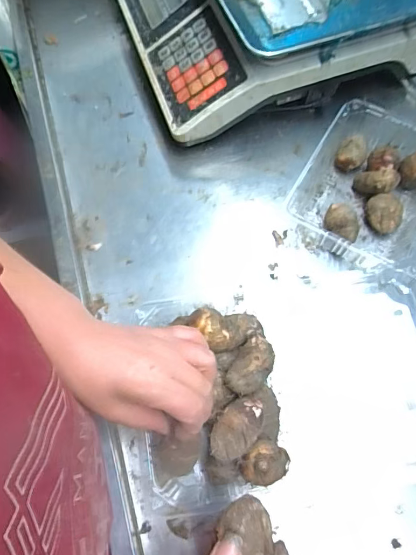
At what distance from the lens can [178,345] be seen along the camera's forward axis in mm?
306

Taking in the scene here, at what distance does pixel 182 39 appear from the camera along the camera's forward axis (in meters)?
0.477

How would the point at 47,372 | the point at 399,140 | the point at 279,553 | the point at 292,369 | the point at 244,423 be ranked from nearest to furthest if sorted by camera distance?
the point at 47,372
the point at 279,553
the point at 244,423
the point at 292,369
the point at 399,140

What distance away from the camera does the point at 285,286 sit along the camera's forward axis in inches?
16.78

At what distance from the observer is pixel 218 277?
426 millimetres

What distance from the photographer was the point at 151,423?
0.309 metres

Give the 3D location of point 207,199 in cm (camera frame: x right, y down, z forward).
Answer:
(-0.1, -8.9, 46.6)

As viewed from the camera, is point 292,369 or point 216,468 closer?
point 216,468

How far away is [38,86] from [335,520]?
0.569 m

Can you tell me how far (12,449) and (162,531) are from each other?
0.754 feet

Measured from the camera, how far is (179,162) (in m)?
0.485

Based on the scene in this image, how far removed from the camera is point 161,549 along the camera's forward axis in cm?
34.2

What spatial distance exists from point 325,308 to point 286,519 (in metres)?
0.195

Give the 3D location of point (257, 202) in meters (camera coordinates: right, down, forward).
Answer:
(0.057, -0.085, 0.462)

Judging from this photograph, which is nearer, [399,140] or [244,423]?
[244,423]

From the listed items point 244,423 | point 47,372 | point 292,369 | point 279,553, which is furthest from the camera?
point 292,369

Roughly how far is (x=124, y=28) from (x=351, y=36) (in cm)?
32.3

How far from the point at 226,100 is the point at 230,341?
0.842ft

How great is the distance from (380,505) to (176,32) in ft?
1.765

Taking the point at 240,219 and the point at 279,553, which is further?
the point at 240,219

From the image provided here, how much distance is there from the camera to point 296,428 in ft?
1.261

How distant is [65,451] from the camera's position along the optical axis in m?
0.220

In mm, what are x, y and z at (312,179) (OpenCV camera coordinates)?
(121, -114, 472)
